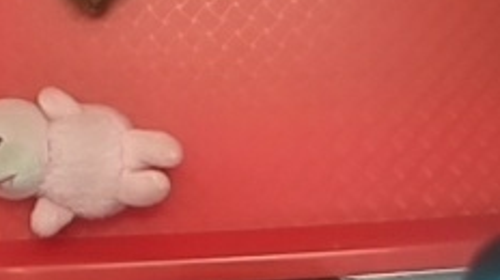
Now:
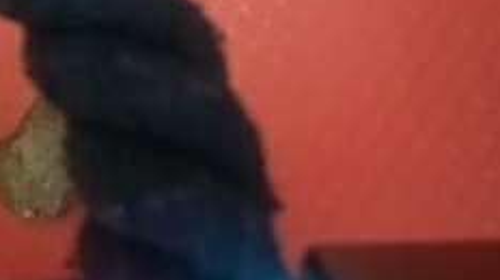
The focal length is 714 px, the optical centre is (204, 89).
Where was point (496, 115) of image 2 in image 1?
[438, 4]
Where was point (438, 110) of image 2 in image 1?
out of view
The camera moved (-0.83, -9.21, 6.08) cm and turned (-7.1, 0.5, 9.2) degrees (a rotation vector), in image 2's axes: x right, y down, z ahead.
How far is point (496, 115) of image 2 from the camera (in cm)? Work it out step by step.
Same point in image 1: (438, 4)
Lens distortion: small
Corrected for the turn = (438, 4) rotated by (7.1, -0.5, -9.2) degrees = (413, -124)
Shift in y = -124 − 115 = -239 px
Pixels from centre = -124 − 89 = -213 px
Depth = (focal length × move down − pixels from centre × move ahead) ÷ shift = (714 × (-9.21) − (-213) × 6.08) ÷ (-239) = (-6575.94 − (-1295.04)) ÷ (-239) = -5280.9 ÷ (-239) = 22.1 cm
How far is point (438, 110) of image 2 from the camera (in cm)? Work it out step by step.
Same point in image 1: out of view, so can't triangulate
Estimated depth ≈ 22.0 cm
